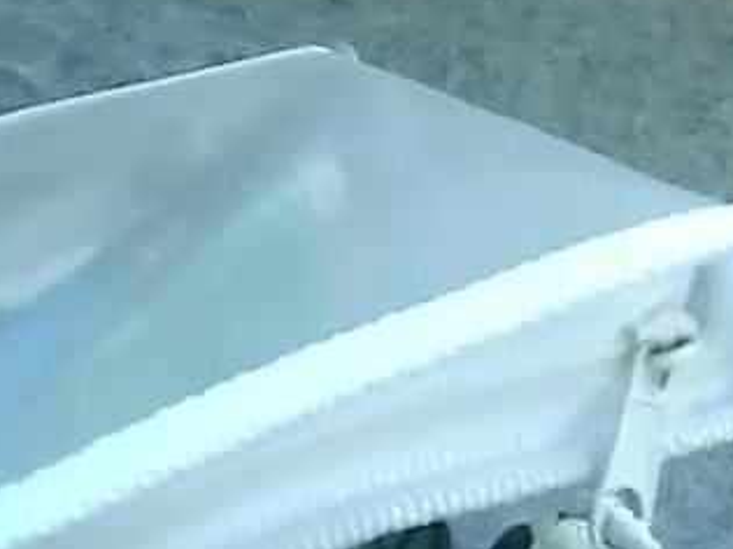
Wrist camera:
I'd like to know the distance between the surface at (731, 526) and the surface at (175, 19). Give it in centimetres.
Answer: about 21.5 centimetres
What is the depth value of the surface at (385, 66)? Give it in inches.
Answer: about 13.0 inches
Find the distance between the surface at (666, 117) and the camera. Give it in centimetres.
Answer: about 34.2 centimetres
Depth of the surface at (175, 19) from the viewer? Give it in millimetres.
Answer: about 325 millimetres
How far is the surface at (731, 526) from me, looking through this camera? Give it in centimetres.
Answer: about 26.6 centimetres
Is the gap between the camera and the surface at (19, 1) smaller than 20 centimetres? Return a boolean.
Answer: false
